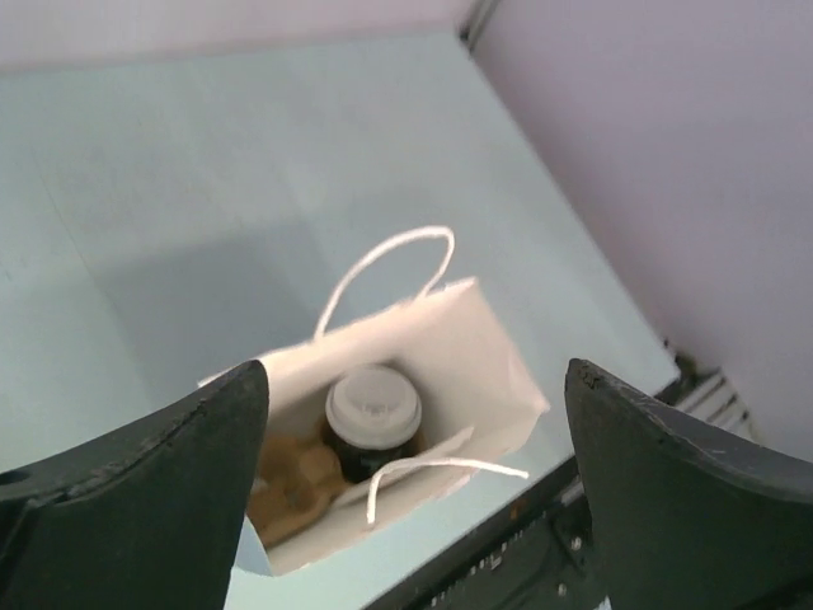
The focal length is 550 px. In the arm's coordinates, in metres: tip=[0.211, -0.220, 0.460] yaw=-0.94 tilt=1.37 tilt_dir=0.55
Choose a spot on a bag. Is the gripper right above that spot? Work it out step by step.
Bag: pixel (436, 337)
Where the gripper would land: (247, 524)
Gap right in the picture ≈ 0.126 m
Gap up in the picture ≈ 0.145 m
Picture right, in the arm's axes = (cos(yaw), sin(yaw)) = (cos(-0.94), sin(-0.94)) = (0.590, -0.808)
Picture up, in the arm's axes = (-sin(yaw), cos(yaw)) = (0.808, 0.590)
Move = gap right × picture right + gap up × picture up = 0.126 × (0.590, -0.808) + 0.145 × (0.808, 0.590) = (0.192, -0.016) m
Target = tip + move = (0.211, -0.220) + (0.192, -0.016) = (0.403, -0.236) m
Length of the move = √(0.192² + (-0.016)²) = 0.193 m
Lined up (within 0.02 m)? 0.193 ≥ 0.02, so no
